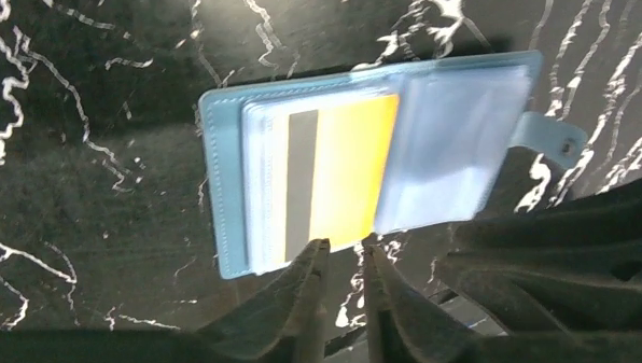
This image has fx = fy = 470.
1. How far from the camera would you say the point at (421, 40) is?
7.6 inches
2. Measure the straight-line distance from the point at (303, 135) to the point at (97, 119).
2.9 inches
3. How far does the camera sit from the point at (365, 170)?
8.4 inches
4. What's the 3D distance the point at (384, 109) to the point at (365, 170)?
1.2 inches
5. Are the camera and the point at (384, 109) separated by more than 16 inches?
no
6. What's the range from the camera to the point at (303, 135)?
7.4 inches
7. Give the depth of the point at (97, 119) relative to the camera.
6.1 inches
